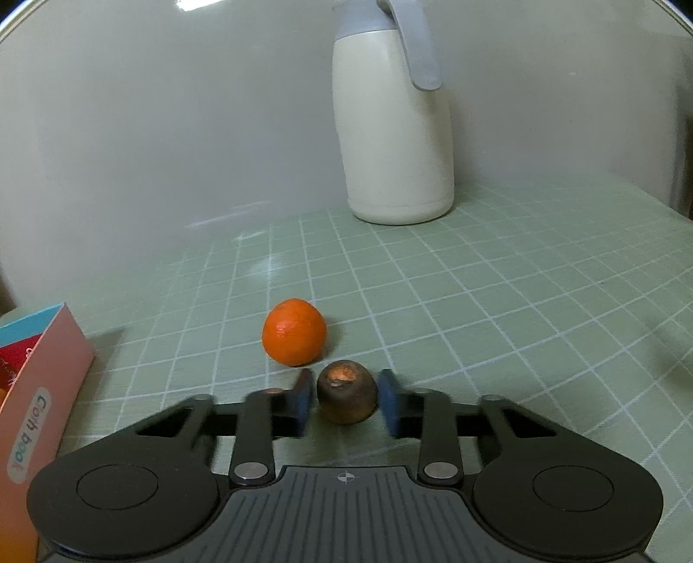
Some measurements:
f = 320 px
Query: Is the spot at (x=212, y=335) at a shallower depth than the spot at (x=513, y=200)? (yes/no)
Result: Yes
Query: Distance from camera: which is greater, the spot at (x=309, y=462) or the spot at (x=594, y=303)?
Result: The spot at (x=594, y=303)
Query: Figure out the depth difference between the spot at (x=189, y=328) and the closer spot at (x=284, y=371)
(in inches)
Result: 2.0 in
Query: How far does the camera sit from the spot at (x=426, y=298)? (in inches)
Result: 8.9 in
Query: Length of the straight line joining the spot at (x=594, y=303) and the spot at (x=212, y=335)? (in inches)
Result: 11.3 in
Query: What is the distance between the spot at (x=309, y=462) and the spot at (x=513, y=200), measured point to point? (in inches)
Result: 15.0 in
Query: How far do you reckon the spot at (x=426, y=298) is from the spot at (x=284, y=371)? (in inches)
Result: 4.3 in
